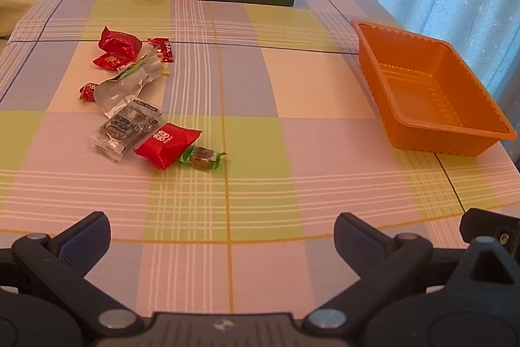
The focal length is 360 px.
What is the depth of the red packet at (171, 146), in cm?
37.0
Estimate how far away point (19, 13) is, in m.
1.084
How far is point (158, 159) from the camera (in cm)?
35.2
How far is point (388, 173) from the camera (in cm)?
40.1
